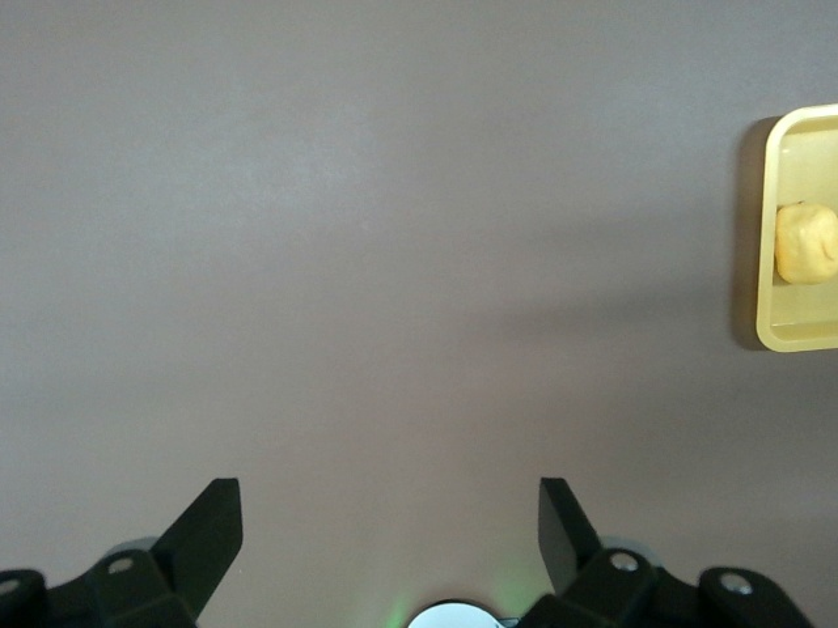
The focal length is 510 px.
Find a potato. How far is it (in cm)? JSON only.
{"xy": [805, 244], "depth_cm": 52.2}
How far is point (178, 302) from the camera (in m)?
0.609
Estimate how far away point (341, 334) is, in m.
0.607
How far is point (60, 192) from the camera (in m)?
0.589
